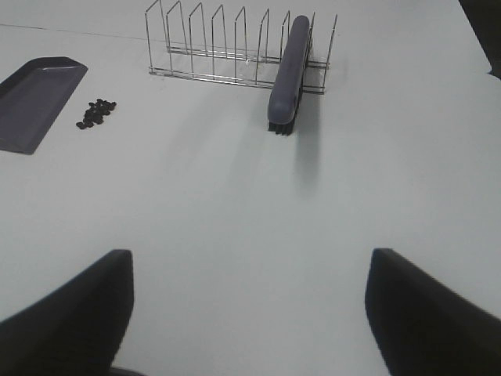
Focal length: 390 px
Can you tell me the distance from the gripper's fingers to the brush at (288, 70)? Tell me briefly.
Close to 0.371m.
